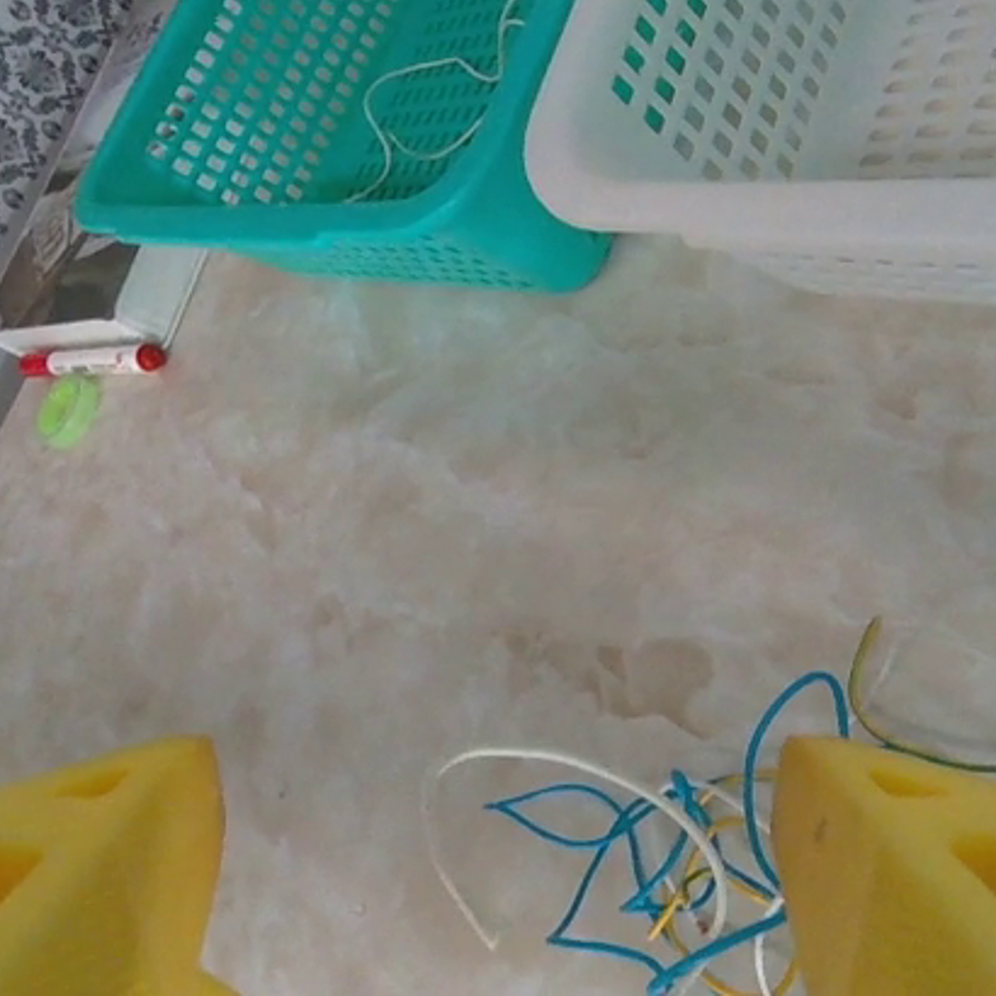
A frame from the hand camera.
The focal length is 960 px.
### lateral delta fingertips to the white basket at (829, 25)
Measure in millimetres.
That's 113 millimetres right.

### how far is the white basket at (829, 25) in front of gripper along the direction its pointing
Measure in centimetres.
About 27.5 centimetres, forward only.

